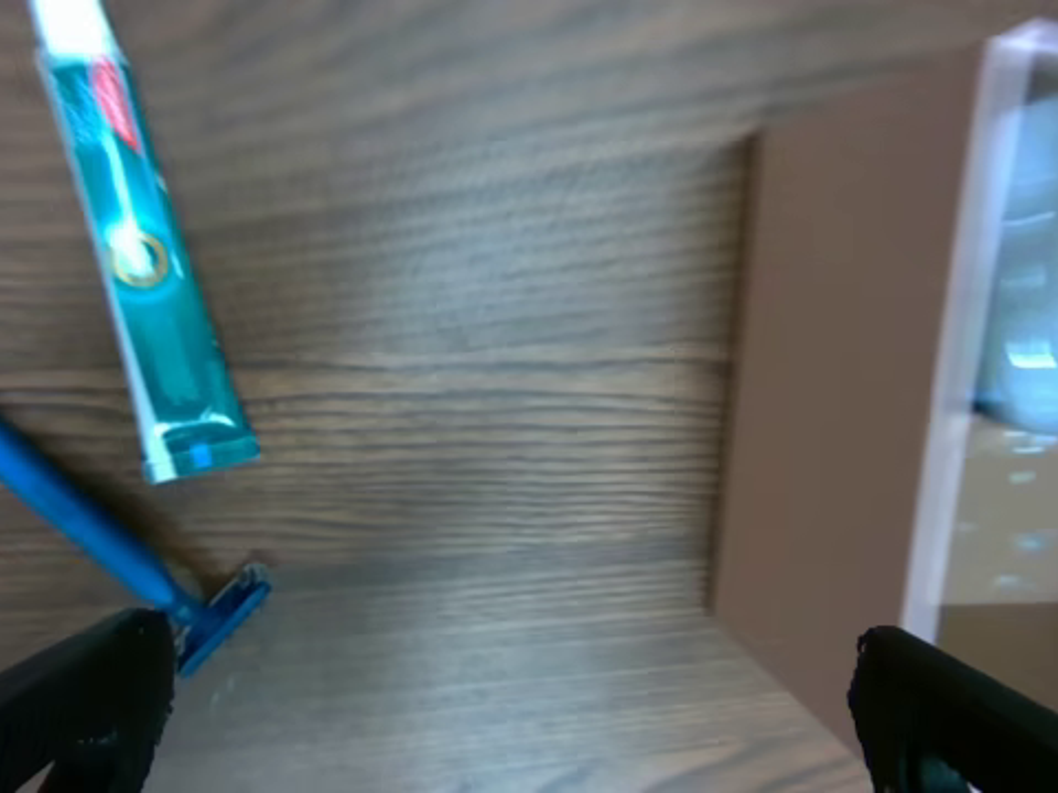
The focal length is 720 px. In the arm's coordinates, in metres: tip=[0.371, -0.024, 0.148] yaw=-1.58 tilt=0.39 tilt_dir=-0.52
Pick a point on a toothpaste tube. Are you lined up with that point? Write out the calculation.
Toothpaste tube: pixel (195, 432)
Spot straight below the gripper: (417, 442)
Offset right in the image ≈ -0.070 m
Offset up in the image ≈ 0.006 m
Image right, in the arm's axes = (cos(yaw), sin(yaw)) = (cos(-1.58), sin(-1.58)) = (-0.009, -1.000)
Image up, in the arm's axes = (-sin(yaw), cos(yaw)) = (1.000, -0.009)
Move = offset right × image right + offset up × image up = -0.070 × (-0.009, -1.000) + 0.006 × (1.000, -0.009) = (0.007, 0.070) m
Target = tip + move = (0.371, -0.024) + (0.007, 0.070) = (0.378, 0.046) m
Distance to move = √(0.007² + 0.070²) = 0.070 m
Lined up (within 0.02 m)? 0.070 ≥ 0.02, so no
